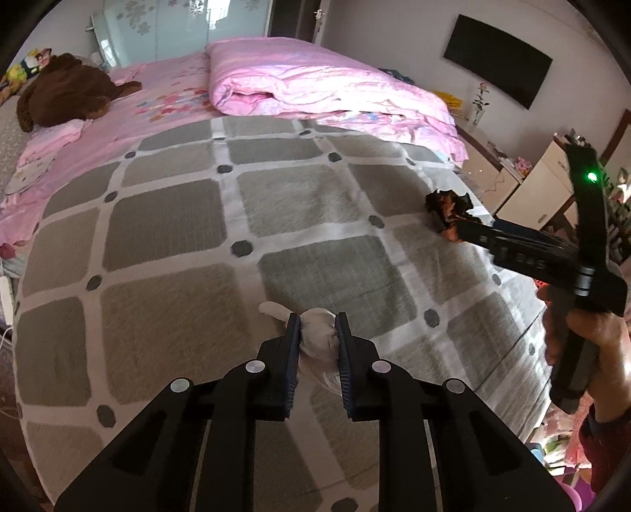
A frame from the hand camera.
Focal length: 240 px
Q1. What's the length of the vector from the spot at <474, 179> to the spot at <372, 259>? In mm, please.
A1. 1613 millimeters.

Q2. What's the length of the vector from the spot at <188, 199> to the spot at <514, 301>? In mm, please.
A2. 367 millimeters.

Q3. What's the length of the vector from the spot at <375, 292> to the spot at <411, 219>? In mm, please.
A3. 104 millimeters.

